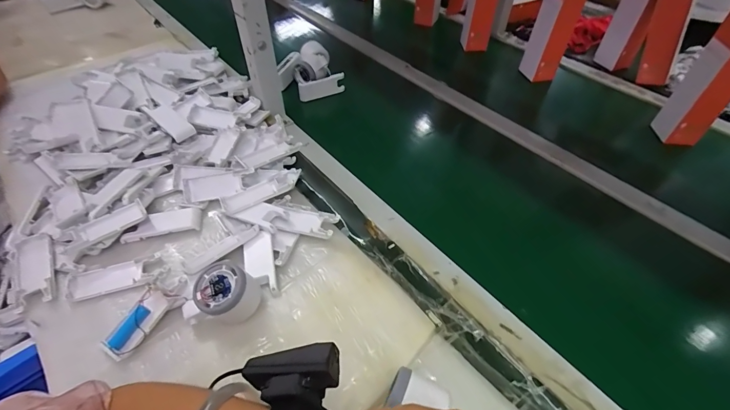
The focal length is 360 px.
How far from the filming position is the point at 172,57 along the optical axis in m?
0.789

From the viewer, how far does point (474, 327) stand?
42.6 cm

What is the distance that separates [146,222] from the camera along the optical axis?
1.644 feet

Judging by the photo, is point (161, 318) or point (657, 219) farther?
point (657, 219)

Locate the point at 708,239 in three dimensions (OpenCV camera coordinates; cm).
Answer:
(51.6, 5.1, 54.1)

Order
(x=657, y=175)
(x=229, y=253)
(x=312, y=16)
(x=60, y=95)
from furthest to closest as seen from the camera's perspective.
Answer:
(x=312, y=16) → (x=657, y=175) → (x=60, y=95) → (x=229, y=253)

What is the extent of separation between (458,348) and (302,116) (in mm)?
530

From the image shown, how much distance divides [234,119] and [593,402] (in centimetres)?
65.3

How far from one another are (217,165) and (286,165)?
0.353 feet

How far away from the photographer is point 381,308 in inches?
16.99

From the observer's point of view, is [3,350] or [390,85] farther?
[390,85]

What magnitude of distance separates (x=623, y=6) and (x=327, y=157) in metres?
0.738

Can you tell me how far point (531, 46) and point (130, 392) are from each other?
3.008 ft

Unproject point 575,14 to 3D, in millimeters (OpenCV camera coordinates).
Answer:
(430, -390, 736)

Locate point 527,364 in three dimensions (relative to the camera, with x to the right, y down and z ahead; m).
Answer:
(0.181, 0.177, 0.401)

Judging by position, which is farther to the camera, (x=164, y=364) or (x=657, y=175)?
(x=657, y=175)

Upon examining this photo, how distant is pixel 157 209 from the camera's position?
0.530 metres

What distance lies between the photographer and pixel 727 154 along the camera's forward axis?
817 mm

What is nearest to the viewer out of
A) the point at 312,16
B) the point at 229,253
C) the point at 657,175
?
the point at 229,253

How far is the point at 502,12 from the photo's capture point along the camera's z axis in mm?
956

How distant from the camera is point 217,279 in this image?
0.403m

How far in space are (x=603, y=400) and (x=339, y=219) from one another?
0.364 metres

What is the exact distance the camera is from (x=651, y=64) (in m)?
0.787
